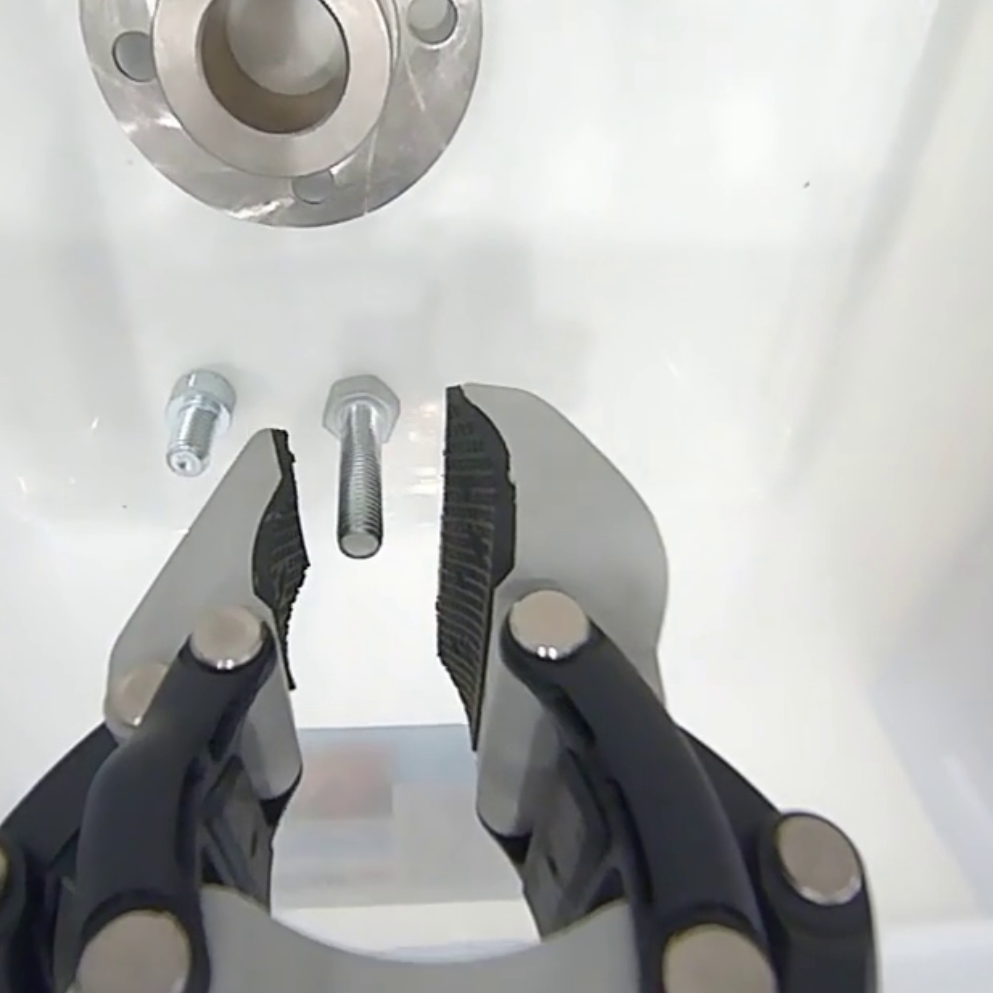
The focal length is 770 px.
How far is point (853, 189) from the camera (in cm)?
13.3
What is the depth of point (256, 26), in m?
0.10
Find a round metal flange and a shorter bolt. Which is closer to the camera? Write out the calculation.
Round metal flange: at (277, 53), depth ≈ 9.9 cm
Shorter bolt: at (197, 414), depth ≈ 14.6 cm
Depths: 9.9 < 14.6
Answer: round metal flange
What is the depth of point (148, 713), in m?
0.08
